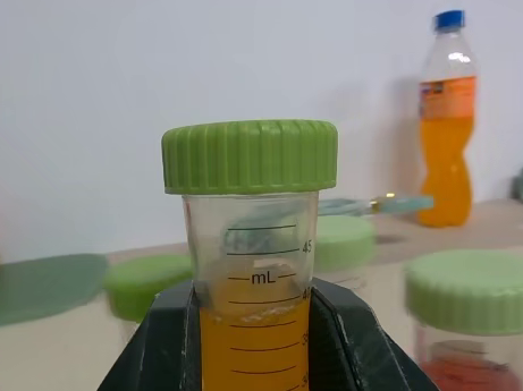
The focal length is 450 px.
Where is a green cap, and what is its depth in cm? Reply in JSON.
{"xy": [247, 156], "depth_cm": 7.8}
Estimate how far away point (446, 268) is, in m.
0.14
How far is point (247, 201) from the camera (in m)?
0.08
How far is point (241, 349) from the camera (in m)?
0.09
